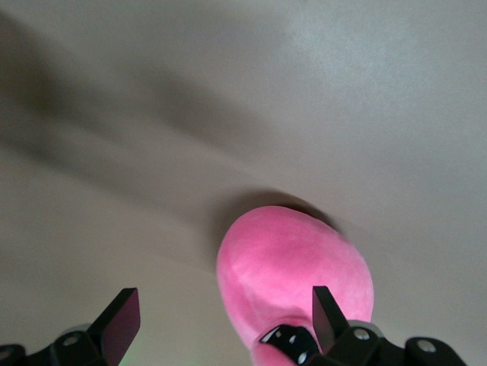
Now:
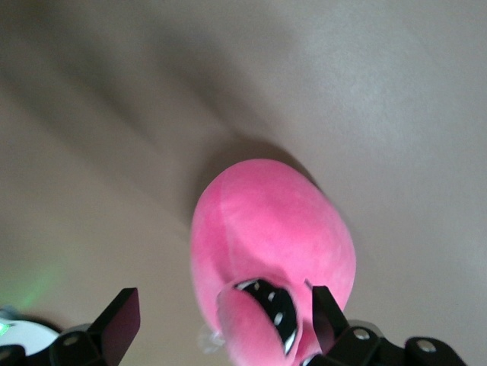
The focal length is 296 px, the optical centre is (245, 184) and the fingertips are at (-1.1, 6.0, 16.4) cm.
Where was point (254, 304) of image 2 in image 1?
[278, 353]
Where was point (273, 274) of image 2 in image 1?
[292, 314]
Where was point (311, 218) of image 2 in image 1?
[309, 254]
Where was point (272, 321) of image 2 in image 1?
[296, 363]
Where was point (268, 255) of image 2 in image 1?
[282, 300]
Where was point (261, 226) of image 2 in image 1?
[269, 277]
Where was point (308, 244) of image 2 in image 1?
[313, 278]
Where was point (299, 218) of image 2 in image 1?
[299, 259]
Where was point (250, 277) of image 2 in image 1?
[273, 326]
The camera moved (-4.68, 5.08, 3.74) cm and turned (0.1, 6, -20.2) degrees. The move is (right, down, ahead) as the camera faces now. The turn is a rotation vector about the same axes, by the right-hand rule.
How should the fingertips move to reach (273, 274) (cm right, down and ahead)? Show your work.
Match in image 1: (292, 314)
Lens distortion: small
Corrected for the turn = (292, 314) rotated by (-0.1, -6, 20.2) degrees = (214, 317)
Shift in x = 214 − 273 = -59 px
Pixels from centre = 214 − 245 = -31 px
Depth = (focal length × move right − pixels from centre × move ahead) ÷ shift = (296 × (-4.68) − (-31) × 3.74) ÷ (-59) = (-1385.28 − (-115.94)) ÷ (-59) = -1269.34 ÷ (-59) = 21.5 cm
Right of the camera = (x − centre x) × depth ÷ focal length = (273 − 245) × 21.5 ÷ 296 = 2.0 cm
Down from the camera = (y − centre y) × depth ÷ focal length = (274 − 184) × 21.5 ÷ 296 = 6.5 cm
Offset = (right, down, depth) − fingertips = (2.0, 6.5, 21.5) − (-1.1, 6.0, 16.4) = (3.1, 0.5, 5.1) cm
Would closing now pinch that exact spot? no
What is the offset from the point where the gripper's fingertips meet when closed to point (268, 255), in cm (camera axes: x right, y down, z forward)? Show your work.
Match in image 1: (282, 300)
Lens distortion: small
Corrected for the turn = (282, 300) rotated by (-0.1, -6, 20.2) degrees = (209, 301)
Shift in x = 209 − 268 = -59 px
Pixels from centre = 209 − 245 = -36 px
Depth = (focal length × move right − pixels from centre × move ahead) ÷ shift = (296 × (-4.68) − (-36) × 3.74) ÷ (-59) = (-1385.28 − (-134.64)) ÷ (-59) = -1250.64 ÷ (-59) = 21.2 cm
Right of the camera = (x − centre x) × depth ÷ focal length = (268 − 245) × 21.2 ÷ 296 = 1.6 cm
Down from the camera = (y − centre y) × depth ÷ focal length = (255 − 184) × 21.2 ÷ 296 = 5.1 cm
Offset = (right, down, depth) − fingertips = (1.6, 5.1, 21.2) − (-1.1, 6.0, 16.4) = (2.7, -0.9, 4.8) cm
Would closing now pinch that exact spot? no
